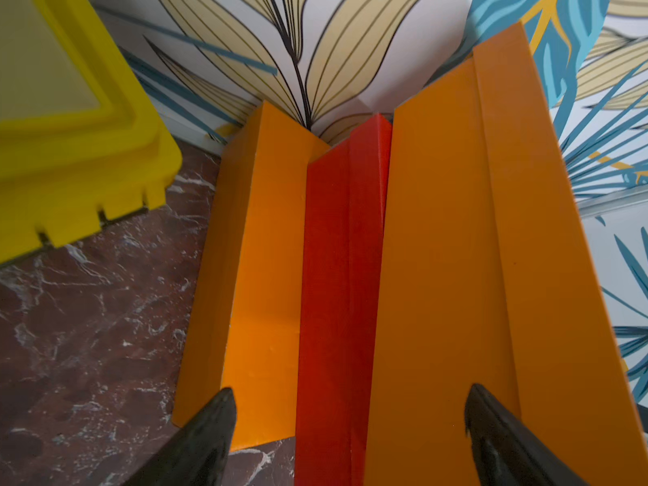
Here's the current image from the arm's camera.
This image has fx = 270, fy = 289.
end effector lateral offset to the yellow plastic toolbox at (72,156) - Left: 14.4 cm
Gripper-view vertical move to the yellow plastic toolbox - Up
fingertip advance needed to reach the yellow plastic toolbox - 8.2 cm
